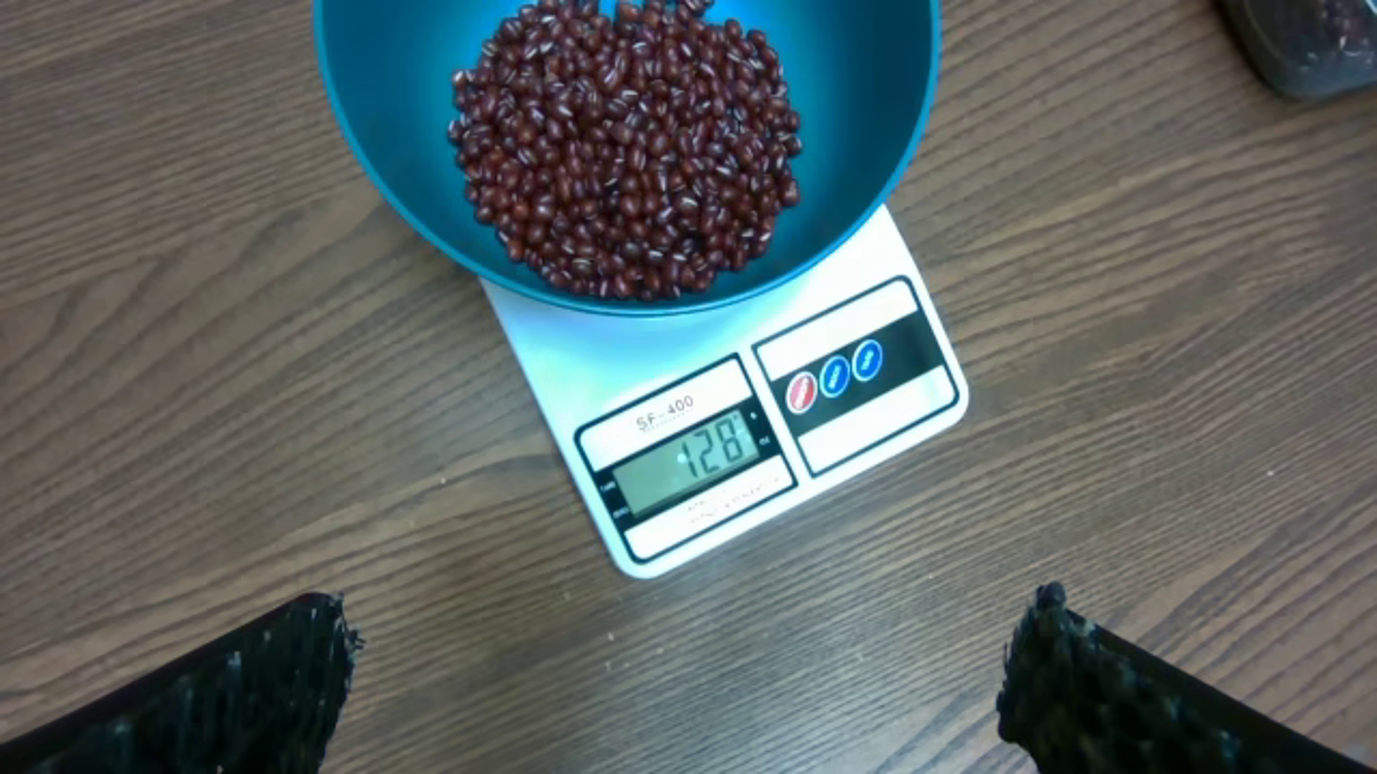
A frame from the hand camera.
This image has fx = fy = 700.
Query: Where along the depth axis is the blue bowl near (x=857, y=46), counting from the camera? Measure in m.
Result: 0.227 metres.
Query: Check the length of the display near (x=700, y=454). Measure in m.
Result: 0.052 metres.
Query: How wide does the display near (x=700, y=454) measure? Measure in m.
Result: 0.019 metres.
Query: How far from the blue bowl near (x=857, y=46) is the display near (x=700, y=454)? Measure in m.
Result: 0.149 metres.
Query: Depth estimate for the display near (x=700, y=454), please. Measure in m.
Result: 0.259 metres.
